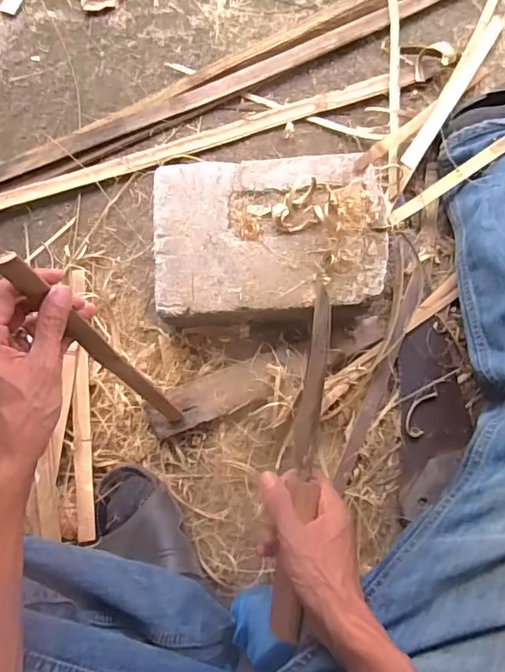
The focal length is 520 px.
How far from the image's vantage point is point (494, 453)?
490 mm

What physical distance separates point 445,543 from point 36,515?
1.482 ft

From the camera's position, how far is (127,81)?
2.497ft

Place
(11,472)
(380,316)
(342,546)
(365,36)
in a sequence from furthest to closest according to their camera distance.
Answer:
(365,36)
(380,316)
(342,546)
(11,472)

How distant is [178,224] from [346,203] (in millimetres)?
208

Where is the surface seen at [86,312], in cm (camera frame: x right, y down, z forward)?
(-14.0, -2.0, 42.8)

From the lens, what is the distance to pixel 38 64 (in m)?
0.757

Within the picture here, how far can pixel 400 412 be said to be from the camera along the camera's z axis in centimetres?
68.2

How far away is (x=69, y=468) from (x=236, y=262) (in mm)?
333

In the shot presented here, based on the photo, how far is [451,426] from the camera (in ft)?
2.186

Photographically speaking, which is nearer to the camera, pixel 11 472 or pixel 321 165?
pixel 11 472

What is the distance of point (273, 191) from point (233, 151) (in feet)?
0.507

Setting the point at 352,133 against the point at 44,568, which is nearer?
the point at 44,568

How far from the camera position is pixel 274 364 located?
0.645m

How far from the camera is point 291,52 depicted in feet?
2.491

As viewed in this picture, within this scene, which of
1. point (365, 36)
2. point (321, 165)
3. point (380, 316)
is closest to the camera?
point (321, 165)

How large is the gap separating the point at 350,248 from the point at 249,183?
0.492 feet

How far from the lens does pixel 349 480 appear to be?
66.1 centimetres

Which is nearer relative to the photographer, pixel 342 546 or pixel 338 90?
pixel 342 546

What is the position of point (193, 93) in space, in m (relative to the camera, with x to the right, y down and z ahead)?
(-0.087, -0.362, 0.743)

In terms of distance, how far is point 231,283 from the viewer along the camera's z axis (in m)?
0.618

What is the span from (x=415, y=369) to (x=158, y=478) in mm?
360

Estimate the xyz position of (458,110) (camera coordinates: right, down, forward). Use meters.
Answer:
(0.295, -0.326, 0.737)
